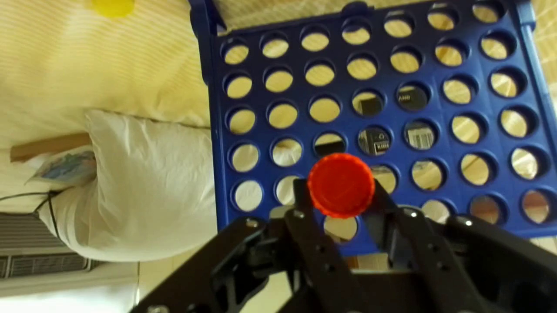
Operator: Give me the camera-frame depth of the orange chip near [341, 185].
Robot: 5.9 inches
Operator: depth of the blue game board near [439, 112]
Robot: 9.4 inches
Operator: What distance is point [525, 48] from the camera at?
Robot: 9.4 inches
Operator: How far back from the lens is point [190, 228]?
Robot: 22.9 inches
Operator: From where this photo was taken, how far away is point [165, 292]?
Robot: 3.4 inches
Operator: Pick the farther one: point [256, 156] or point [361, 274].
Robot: Point [256, 156]
